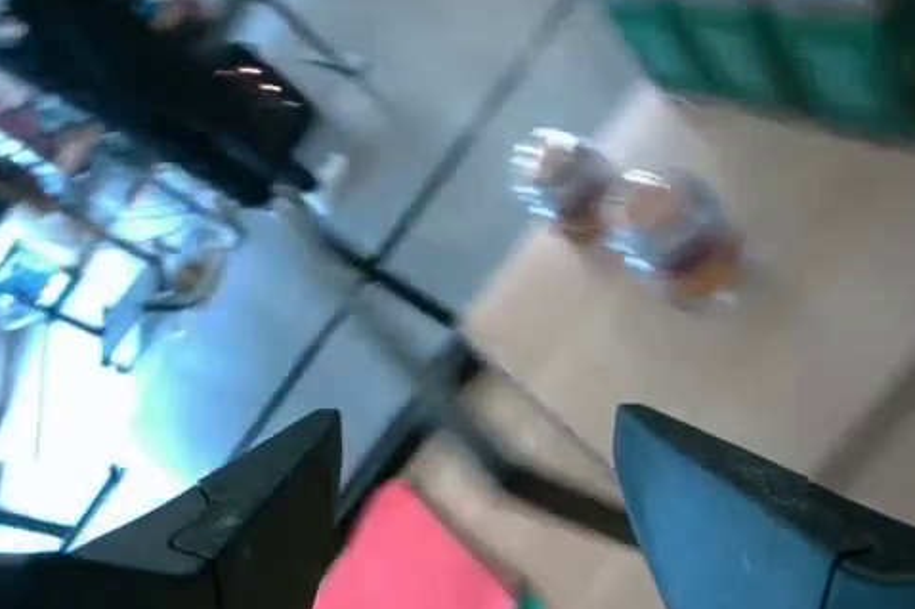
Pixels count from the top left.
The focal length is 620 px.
Gust hitting the green-lidded jar at (854, 25) on its centre-facing side: would it move right or left in the photo?
[A] left
[B] right
=> [B] right
If the gripper must move toward the green-lidded jar at (854, 25), should it shift right or left in this view?
[A] right
[B] left
=> [A] right
